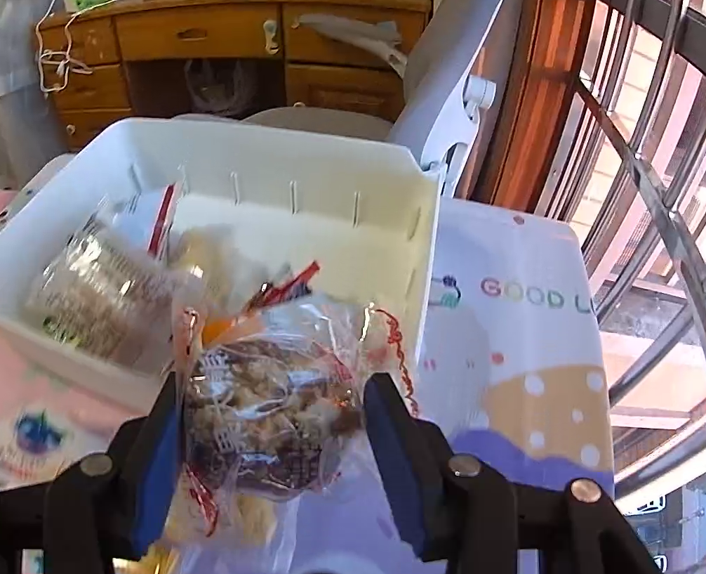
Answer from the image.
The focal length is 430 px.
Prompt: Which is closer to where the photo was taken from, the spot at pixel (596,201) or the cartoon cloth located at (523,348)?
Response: cartoon cloth located at (523,348)

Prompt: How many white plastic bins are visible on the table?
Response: One

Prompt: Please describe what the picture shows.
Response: Two dark gripper fingers hold a clear plastic package in front of a white bin containing other packaged items, on a table with a colorful printed cover, with a wooden desk behind and metal railings to the right.

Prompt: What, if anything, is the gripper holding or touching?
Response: A clear plastic package with brown contents

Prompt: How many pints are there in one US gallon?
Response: Eight pints

